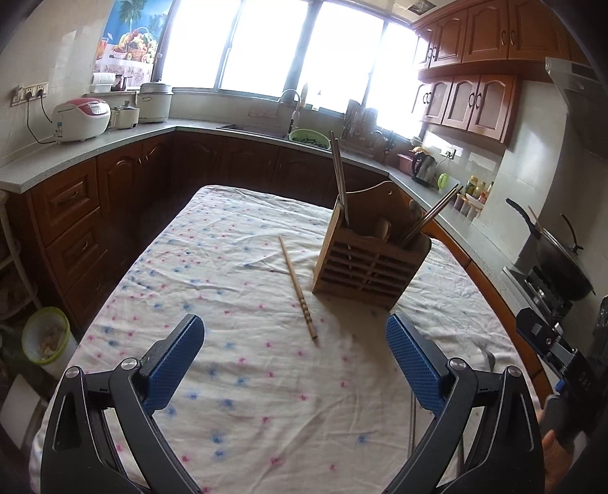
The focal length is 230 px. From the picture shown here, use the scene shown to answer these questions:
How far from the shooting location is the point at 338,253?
0.323 meters

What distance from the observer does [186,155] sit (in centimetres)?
135.0

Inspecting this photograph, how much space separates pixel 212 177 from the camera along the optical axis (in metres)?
1.444

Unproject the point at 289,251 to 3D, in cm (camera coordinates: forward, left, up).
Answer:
(43.9, 0.5, -0.4)

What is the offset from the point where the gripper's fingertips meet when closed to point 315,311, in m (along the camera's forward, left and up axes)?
(0.198, -0.034, -0.055)

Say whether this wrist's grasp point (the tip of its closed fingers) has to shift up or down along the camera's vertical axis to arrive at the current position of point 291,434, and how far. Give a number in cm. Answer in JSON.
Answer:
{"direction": "down", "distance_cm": 14.5}

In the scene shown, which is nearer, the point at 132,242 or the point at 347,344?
the point at 347,344

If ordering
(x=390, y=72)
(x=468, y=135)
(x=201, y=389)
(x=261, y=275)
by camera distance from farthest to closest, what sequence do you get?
(x=390, y=72)
(x=468, y=135)
(x=261, y=275)
(x=201, y=389)

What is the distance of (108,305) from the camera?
9.14 inches

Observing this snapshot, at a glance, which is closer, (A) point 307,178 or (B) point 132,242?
(B) point 132,242

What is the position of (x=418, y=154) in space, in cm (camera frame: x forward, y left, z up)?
(136.3, -87.0, 65.8)

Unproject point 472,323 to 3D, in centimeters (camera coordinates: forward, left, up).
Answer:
(37.2, -38.3, -15.9)

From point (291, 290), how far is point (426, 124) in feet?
7.469

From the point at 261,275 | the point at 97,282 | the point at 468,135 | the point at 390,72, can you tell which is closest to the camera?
the point at 261,275

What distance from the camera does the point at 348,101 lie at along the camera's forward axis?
61.29 inches

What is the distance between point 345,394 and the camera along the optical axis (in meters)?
0.226

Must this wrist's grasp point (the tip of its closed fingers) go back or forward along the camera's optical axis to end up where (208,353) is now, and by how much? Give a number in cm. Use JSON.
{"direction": "forward", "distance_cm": 9.9}

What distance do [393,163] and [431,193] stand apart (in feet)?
2.065

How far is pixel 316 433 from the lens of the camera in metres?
0.181

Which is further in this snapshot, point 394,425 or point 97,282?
point 97,282

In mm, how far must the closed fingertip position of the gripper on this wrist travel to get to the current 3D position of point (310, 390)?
153

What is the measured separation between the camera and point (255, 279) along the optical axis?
0.352 m

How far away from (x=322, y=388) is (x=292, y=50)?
232.8 cm

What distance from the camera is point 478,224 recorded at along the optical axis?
0.904 meters

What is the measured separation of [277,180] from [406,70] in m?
1.712

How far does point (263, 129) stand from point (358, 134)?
770mm

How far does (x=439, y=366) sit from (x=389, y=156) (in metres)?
1.961
